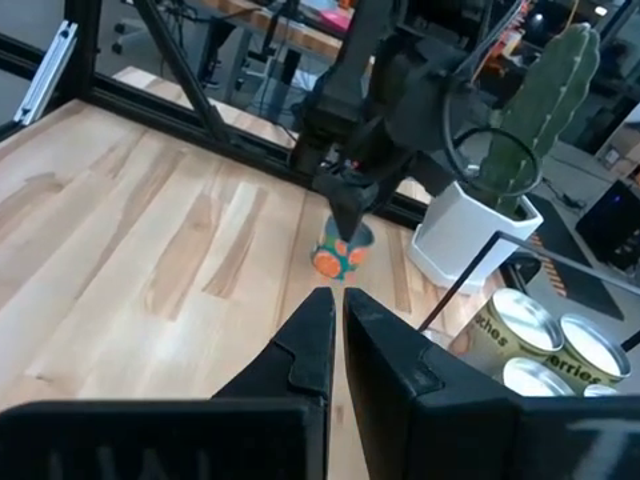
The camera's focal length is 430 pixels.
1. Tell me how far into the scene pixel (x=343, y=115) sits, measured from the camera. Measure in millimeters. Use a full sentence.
In this image, the depth of pixel (x=343, y=115) is roughly 611mm.
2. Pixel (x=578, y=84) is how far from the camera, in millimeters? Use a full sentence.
Pixel (x=578, y=84) has a depth from the camera of 483mm.
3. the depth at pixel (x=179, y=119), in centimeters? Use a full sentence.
The camera sees pixel (x=179, y=119) at a depth of 67.2cm.
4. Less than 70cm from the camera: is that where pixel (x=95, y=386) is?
yes
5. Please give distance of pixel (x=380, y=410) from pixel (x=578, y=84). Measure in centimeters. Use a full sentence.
Pixel (x=380, y=410) and pixel (x=578, y=84) are 53.1cm apart.
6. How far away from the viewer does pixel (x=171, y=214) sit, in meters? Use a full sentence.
In this image, the depth of pixel (x=171, y=214) is roughly 0.521m.
